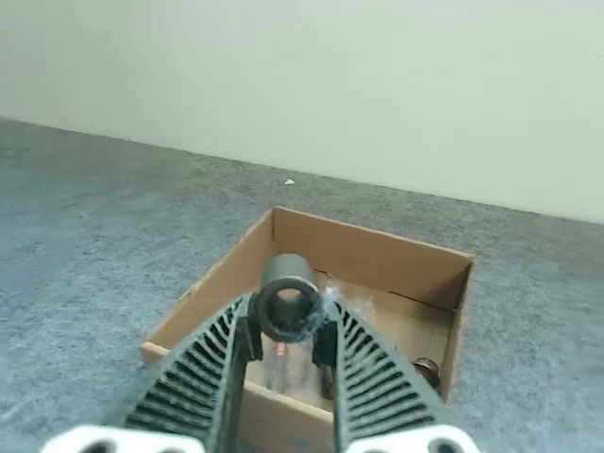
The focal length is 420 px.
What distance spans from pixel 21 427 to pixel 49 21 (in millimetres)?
459

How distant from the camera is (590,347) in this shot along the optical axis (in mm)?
284

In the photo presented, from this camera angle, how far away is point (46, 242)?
366 millimetres

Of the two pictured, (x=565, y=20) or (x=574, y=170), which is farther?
(x=574, y=170)

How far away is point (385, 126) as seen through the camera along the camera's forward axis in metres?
0.43

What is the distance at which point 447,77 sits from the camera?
1.275 ft

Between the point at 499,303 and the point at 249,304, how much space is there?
25.7cm

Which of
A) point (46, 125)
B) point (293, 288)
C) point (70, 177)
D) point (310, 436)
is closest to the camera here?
point (293, 288)

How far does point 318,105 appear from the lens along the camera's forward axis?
440 mm

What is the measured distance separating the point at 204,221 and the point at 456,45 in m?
0.28

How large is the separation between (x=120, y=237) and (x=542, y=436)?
343mm

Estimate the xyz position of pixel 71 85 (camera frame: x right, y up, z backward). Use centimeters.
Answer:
(-30.0, 17.5, -52.9)

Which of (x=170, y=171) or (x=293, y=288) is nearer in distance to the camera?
(x=293, y=288)

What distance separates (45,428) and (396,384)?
22.3 centimetres

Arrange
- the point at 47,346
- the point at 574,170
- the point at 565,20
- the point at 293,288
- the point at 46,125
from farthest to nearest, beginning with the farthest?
the point at 46,125 > the point at 574,170 > the point at 565,20 > the point at 47,346 > the point at 293,288

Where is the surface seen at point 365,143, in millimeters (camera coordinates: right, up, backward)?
(55, 87, -446)

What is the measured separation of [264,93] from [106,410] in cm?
33.1

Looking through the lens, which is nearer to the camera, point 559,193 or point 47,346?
point 47,346

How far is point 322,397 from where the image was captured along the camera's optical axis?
24.5 centimetres

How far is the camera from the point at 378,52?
39.6cm

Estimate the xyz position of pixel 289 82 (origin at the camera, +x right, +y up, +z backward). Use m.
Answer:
(-0.025, 0.148, -0.438)

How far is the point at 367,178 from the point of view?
0.47m

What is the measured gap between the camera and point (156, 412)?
8.1 cm
